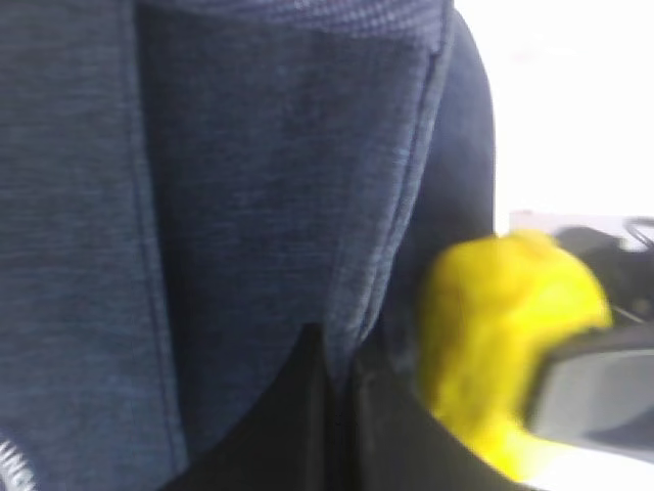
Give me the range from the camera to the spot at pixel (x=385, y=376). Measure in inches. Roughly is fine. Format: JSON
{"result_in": 4}
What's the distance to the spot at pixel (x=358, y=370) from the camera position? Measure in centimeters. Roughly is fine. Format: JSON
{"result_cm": 9}
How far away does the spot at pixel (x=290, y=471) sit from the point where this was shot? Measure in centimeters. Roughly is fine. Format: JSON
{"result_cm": 6}
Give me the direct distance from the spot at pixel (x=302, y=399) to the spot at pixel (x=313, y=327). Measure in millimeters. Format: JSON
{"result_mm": 31}
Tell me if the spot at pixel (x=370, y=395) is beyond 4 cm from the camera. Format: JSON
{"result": true}
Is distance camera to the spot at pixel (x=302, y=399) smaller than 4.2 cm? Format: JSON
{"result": false}
